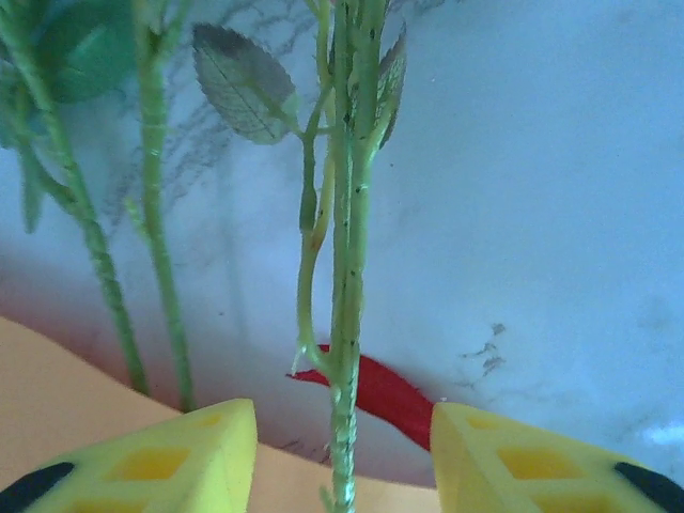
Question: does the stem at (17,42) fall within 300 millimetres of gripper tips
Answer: Yes

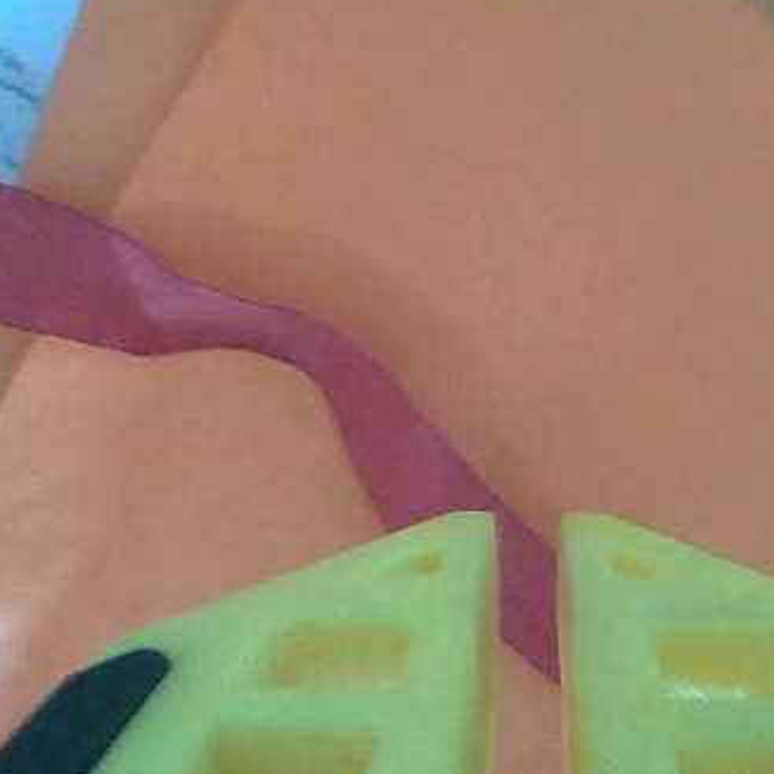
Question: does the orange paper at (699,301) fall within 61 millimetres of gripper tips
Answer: No

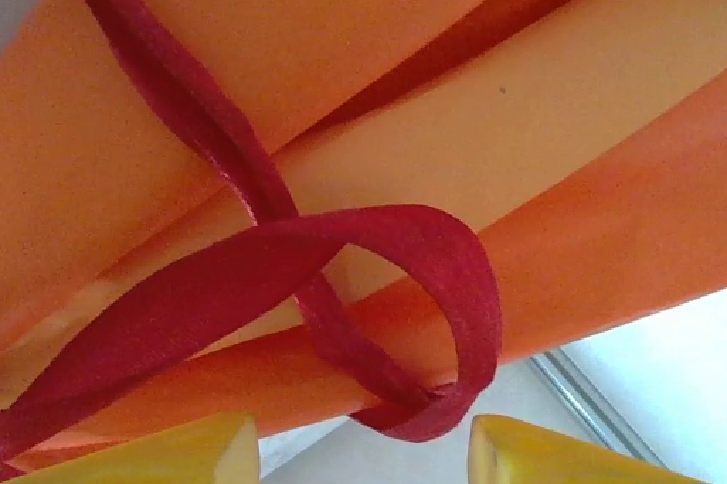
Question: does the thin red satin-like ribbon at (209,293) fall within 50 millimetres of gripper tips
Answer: Yes

